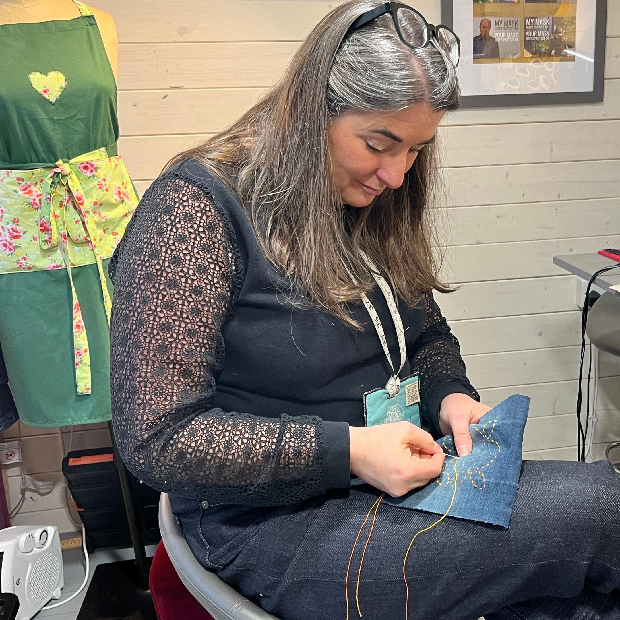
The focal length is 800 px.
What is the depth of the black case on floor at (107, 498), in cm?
234.4
